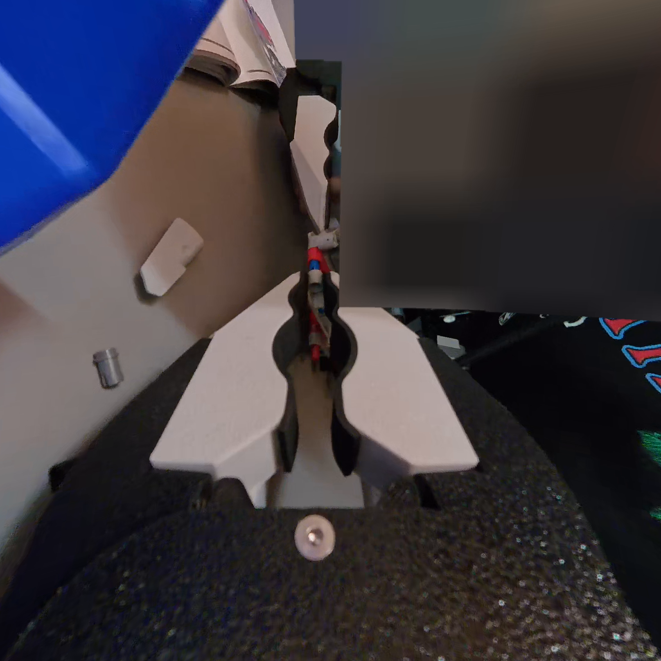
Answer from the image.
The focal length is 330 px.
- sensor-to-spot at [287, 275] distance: 21cm
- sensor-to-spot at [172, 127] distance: 14cm
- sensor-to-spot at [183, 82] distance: 15cm
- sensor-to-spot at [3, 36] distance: 3cm
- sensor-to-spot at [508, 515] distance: 6cm
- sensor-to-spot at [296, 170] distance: 19cm
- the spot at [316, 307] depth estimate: 14cm
